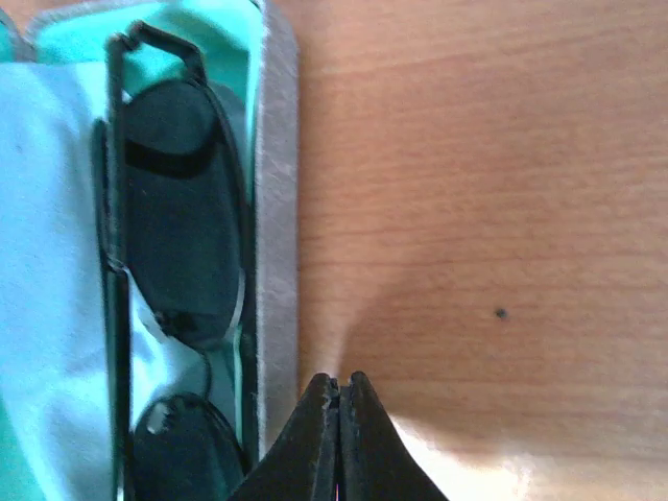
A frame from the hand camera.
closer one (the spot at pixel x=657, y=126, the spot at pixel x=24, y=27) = spot at pixel x=657, y=126
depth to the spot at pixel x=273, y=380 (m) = 0.093
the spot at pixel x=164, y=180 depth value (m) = 0.095
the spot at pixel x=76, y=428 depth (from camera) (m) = 0.105
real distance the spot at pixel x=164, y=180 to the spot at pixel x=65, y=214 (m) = 0.030
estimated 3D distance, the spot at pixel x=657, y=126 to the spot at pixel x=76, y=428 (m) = 0.147
